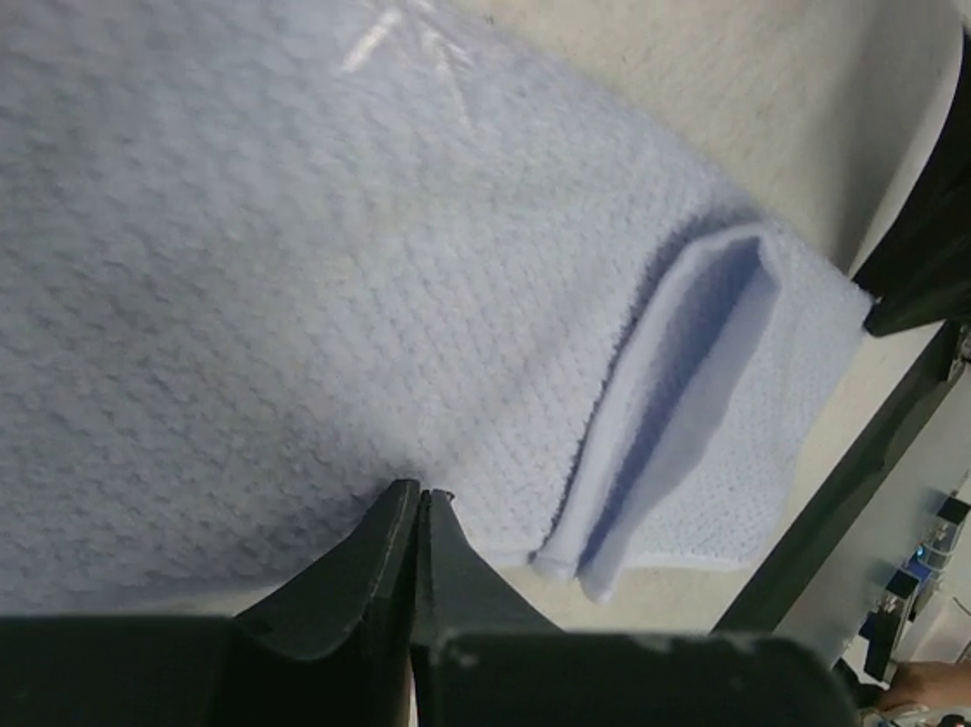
Question: Is the gripper pointing at the cloth seen at column 262, row 260 tightly enough, meaning within 4 cm?
Answer: no

Question: How far does the arm still need to advance before the fingertips are even with the cloth seen at column 262, row 260?
Answer: 0.6 cm

